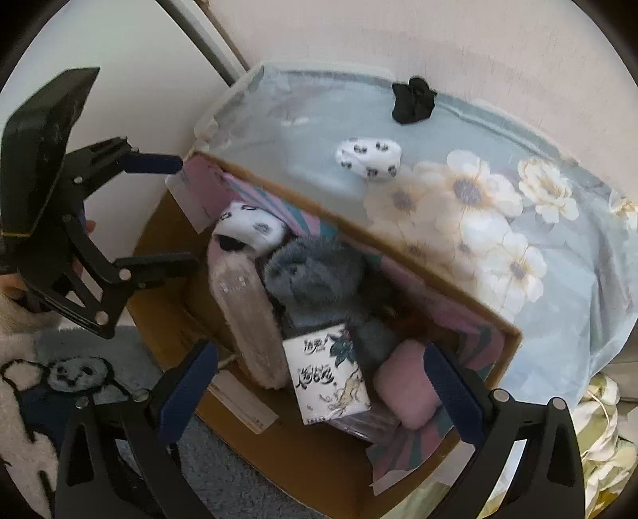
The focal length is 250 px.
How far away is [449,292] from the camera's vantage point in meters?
0.12

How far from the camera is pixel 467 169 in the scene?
218 millimetres

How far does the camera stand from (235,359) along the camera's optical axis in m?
0.21

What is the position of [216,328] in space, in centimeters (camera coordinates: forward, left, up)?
(25.7, 11.5, -6.6)

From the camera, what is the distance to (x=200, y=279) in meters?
0.28

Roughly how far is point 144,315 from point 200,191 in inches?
5.45

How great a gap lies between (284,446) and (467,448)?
0.17m

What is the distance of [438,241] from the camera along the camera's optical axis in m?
0.21

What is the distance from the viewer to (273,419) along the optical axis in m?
0.17

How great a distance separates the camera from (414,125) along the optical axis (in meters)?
0.25

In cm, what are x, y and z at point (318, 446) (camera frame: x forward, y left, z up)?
(15.4, -0.1, -13.6)

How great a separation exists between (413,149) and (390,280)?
0.589 feet

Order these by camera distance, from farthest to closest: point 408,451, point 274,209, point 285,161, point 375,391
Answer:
point 285,161 > point 274,209 > point 375,391 > point 408,451

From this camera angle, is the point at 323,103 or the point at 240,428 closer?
the point at 240,428

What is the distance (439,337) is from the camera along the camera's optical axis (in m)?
0.19

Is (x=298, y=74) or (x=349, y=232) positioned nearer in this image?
(x=349, y=232)

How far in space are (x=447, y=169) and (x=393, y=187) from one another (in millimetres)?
68

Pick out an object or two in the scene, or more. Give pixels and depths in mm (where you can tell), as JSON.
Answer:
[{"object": "beige slipper", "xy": [247, 311], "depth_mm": 181}, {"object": "panda rug", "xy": [72, 375]}, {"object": "tissue pack", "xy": [329, 375], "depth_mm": 145}, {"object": "table", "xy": [319, 120], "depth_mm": 288}]
